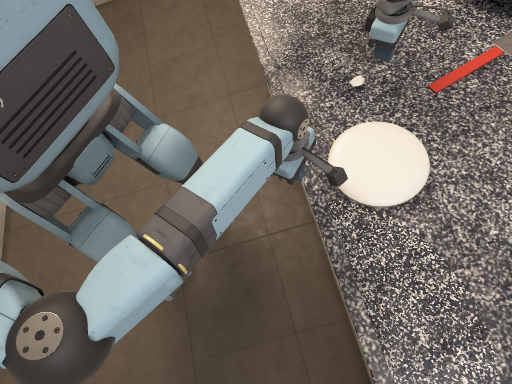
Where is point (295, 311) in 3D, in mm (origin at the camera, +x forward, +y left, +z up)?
(1465, -170, -515)

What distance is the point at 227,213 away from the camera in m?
0.435

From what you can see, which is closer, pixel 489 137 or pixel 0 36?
pixel 0 36

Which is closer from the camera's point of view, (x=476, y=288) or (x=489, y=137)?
(x=476, y=288)

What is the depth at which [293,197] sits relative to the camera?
5.533 ft

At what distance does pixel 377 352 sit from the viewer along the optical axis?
564mm

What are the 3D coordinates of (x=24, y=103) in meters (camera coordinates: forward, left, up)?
(0.553, 0.376, 0.144)

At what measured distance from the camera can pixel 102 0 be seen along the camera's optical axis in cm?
258.0

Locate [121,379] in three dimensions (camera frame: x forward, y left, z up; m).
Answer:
(1.465, 0.580, -0.808)

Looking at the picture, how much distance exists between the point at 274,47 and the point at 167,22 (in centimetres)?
182.9

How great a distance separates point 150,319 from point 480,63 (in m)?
1.533

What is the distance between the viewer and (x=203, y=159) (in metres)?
1.866

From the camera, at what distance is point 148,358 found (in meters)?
1.483

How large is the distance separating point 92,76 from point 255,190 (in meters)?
0.409

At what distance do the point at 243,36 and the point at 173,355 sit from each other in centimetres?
189.2

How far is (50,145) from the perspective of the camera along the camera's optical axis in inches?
24.87

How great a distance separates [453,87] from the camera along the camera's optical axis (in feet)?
2.485

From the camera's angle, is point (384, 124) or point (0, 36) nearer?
point (0, 36)

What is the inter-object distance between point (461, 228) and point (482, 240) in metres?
0.038

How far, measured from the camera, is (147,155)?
1.012m

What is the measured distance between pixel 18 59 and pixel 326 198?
579mm

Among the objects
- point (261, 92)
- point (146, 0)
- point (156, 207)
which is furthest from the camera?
point (146, 0)

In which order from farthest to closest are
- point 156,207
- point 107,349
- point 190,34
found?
point 190,34, point 156,207, point 107,349
